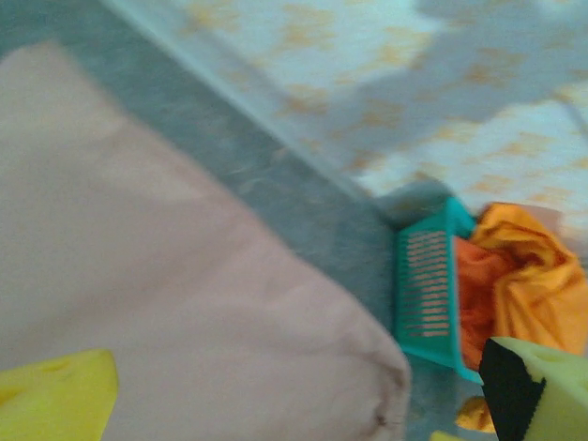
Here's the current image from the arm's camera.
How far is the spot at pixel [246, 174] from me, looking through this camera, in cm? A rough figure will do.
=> approx. 39 cm
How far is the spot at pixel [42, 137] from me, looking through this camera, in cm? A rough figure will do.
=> approx. 25 cm
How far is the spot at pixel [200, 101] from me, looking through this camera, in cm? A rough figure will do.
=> approx. 36 cm
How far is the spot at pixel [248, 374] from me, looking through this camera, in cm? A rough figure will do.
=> approx. 35 cm
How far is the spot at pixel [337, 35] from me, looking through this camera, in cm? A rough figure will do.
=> approx. 36 cm
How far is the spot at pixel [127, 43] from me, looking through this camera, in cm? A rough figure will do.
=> approx. 31 cm
